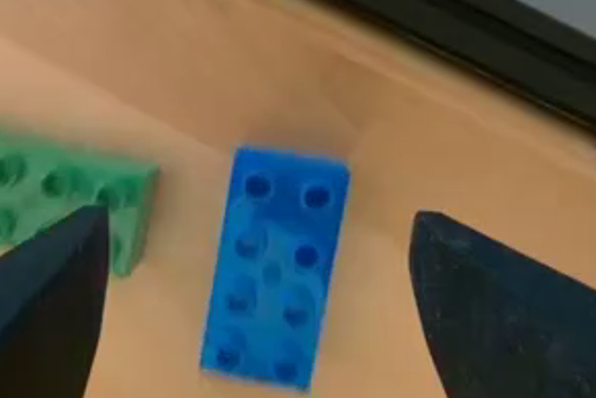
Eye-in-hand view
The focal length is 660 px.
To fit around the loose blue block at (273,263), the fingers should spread 0.033 meters.
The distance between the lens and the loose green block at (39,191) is 0.214 meters.
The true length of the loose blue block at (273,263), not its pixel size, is 0.069 meters.
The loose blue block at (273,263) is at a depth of 0.199 meters.
